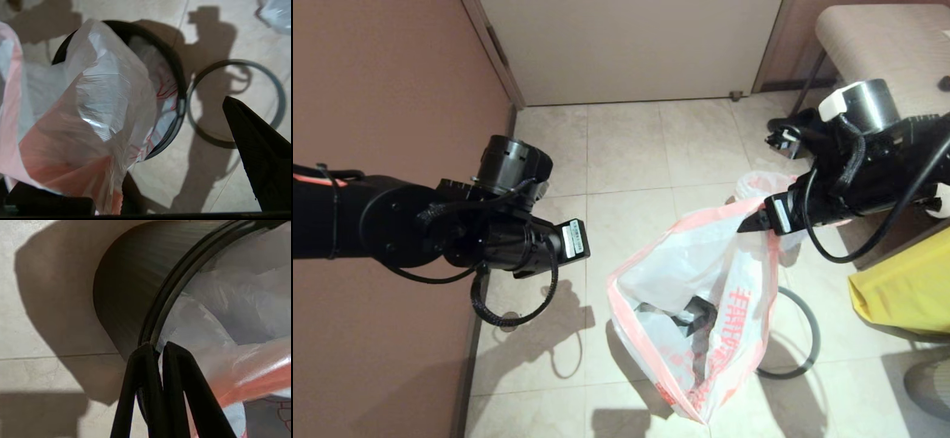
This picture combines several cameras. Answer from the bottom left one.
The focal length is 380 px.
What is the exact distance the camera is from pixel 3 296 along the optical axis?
0.51 metres

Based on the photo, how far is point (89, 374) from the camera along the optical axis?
1.931 feet

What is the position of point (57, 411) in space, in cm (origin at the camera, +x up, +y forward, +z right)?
(-13.2, 59.0, -14.1)

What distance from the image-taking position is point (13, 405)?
56.2cm

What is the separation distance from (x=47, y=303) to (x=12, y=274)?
6.0cm

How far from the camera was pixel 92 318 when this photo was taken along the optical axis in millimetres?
563

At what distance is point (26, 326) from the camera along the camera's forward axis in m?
0.53

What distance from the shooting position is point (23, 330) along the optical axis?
1.752 ft

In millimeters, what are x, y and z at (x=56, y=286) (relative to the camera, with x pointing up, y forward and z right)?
(58, 533, -125)

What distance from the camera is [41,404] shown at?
57.7cm

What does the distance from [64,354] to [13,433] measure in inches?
6.05

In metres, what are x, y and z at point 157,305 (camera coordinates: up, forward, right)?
(0.018, 0.303, 0.009)

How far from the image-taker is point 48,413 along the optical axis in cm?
58.6

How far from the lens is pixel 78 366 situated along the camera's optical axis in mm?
578
